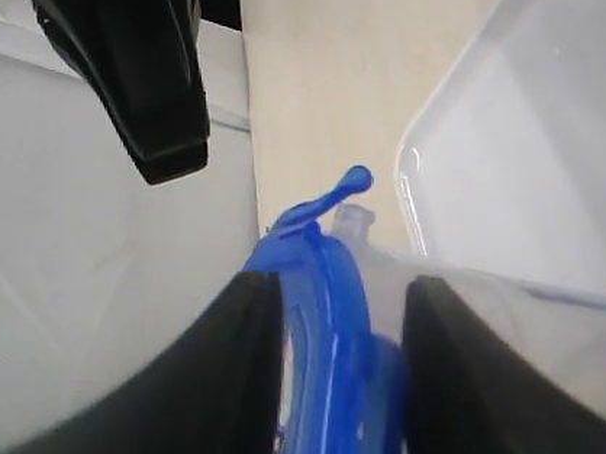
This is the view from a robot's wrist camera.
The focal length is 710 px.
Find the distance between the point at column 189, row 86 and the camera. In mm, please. Approximately 221mm.
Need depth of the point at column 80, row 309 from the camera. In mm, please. Approximately 622mm.
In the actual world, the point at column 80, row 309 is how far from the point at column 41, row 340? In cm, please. Approximately 4.1cm.
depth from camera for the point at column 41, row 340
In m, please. Approximately 0.592m.
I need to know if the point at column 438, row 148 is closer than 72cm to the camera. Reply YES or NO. YES.
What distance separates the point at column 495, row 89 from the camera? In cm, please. Approximately 39.1cm.
